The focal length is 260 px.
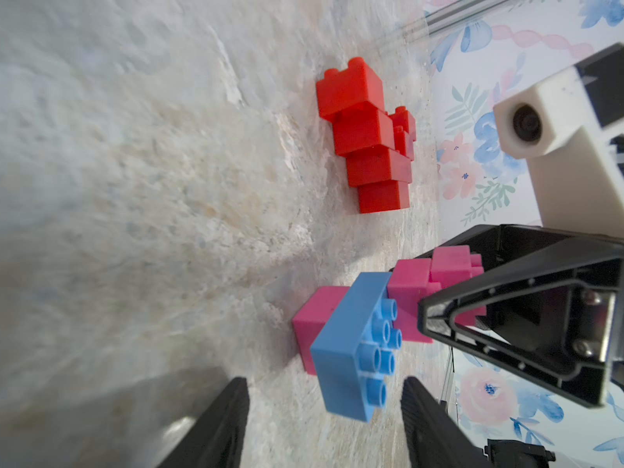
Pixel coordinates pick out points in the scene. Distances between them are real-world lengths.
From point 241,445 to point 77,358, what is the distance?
2.12 inches

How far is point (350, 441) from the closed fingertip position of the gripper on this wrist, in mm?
107

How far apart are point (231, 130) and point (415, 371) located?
32.8 cm

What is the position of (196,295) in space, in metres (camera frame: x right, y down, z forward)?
(-0.038, 0.019, 0.088)

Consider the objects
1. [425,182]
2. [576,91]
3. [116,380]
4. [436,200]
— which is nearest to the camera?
[116,380]

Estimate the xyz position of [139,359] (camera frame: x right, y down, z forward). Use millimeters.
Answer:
(-47, 32, 74)

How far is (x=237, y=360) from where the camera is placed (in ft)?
0.328

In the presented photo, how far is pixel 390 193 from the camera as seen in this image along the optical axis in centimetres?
18.8

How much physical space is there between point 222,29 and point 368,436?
0.244 m

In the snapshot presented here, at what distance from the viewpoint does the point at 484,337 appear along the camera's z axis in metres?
0.114

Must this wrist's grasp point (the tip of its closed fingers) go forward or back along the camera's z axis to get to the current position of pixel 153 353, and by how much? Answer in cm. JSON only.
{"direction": "back", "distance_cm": 1.7}

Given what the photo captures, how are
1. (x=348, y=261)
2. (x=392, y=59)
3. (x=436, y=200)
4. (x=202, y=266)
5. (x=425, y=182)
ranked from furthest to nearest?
(x=436, y=200) → (x=425, y=182) → (x=392, y=59) → (x=348, y=261) → (x=202, y=266)

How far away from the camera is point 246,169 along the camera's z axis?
0.360ft

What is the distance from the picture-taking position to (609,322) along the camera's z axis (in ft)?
0.316

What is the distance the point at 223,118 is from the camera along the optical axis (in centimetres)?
10.2

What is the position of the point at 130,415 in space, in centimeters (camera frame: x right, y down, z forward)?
(-4.8, 4.5, 7.1)

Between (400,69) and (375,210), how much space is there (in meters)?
0.246

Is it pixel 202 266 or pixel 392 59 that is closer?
pixel 202 266

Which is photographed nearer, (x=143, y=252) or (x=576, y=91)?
(x=143, y=252)

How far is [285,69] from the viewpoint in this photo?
13.6 cm

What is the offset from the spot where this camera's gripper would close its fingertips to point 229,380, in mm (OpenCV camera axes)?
(-35, -2, 2)

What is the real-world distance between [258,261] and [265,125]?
0.189 feet

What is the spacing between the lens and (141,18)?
0.264ft

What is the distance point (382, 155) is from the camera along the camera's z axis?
172 millimetres

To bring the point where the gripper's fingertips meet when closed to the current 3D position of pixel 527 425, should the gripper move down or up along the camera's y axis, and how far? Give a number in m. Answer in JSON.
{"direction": "down", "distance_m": 0.362}

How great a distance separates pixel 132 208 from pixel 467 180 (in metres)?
0.673

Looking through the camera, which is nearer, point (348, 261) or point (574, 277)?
point (574, 277)
